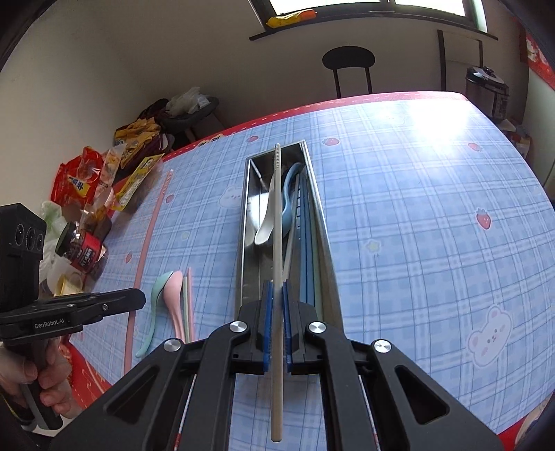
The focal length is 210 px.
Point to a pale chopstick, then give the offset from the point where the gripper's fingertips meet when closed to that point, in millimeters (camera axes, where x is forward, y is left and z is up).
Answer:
(290, 243), offset (122, -16, 22)

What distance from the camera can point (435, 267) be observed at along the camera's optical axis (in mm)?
175

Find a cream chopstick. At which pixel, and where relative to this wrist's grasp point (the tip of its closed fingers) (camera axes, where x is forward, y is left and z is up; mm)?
(276, 226), offset (49, 0, 41)

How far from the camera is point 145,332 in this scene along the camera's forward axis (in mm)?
261

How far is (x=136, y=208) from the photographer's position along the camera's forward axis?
18.65 inches

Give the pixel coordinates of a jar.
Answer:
(83, 250)

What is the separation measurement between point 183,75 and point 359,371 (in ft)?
4.654

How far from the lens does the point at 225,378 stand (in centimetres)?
5.4

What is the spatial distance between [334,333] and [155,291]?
27.6cm

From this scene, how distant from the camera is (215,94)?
1.043 m

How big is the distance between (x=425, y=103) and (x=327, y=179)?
32.8cm

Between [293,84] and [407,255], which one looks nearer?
[407,255]

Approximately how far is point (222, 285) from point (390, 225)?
0.217 meters

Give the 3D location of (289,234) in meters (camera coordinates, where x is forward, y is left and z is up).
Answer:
(0.259, -0.016, -0.004)

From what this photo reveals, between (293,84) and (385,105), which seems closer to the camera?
(385,105)

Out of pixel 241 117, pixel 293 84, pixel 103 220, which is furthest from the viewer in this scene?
pixel 241 117

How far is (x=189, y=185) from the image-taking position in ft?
1.399

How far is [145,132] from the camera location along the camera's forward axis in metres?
0.824

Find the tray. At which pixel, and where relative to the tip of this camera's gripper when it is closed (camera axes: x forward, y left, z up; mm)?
(248, 194), offset (153, 38, 85)

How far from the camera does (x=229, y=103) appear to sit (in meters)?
1.097

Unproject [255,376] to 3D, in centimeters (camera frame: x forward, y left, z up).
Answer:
(18.4, 2.2, -15.2)
